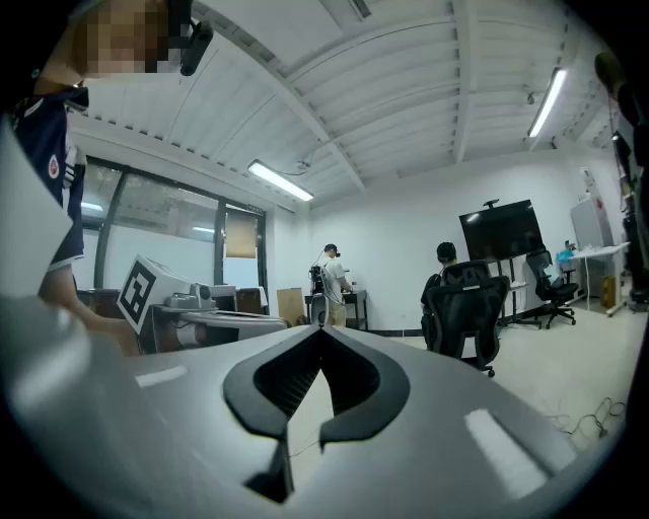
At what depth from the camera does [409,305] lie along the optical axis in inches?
90.03

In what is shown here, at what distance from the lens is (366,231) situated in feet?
9.189

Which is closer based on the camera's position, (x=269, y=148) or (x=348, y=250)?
(x=269, y=148)

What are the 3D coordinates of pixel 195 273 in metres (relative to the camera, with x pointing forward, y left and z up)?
(2.064, 2.080, -0.329)

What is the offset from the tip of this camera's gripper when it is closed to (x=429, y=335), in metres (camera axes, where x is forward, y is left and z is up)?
(0.968, -0.916, -0.652)

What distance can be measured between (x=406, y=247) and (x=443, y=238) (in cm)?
63.3

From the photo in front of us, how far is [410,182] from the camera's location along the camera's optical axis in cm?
242.8

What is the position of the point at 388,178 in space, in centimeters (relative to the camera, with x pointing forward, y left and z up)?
(264.4, -124.9, 141.5)

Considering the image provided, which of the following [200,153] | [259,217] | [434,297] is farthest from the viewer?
[259,217]

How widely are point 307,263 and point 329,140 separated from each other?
2.346 meters

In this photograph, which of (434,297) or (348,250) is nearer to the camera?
(434,297)

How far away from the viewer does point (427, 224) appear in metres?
2.241

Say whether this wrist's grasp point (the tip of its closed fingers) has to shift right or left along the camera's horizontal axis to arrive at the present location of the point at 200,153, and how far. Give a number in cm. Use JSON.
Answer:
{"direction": "left", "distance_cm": 180.3}

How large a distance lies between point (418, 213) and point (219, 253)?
3.484 meters

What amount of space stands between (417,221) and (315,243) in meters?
2.060

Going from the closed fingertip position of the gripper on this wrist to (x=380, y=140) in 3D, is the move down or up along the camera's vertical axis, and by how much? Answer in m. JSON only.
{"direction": "up", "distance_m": 1.686}

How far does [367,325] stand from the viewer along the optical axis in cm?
261.7

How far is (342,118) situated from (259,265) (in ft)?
9.322

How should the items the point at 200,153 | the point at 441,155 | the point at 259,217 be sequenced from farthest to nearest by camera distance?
the point at 259,217, the point at 441,155, the point at 200,153

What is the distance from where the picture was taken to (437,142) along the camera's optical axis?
5.807 feet

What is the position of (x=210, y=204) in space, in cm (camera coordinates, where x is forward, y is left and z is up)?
(233.8, 203.2, 87.7)

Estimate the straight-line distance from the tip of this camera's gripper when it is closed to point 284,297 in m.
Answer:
3.031

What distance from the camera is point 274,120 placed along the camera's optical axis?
146.3 cm

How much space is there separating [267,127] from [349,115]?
40.27 inches

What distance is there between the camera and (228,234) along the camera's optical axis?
2.555 metres

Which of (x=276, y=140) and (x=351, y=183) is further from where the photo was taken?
(x=351, y=183)

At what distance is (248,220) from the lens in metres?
2.907
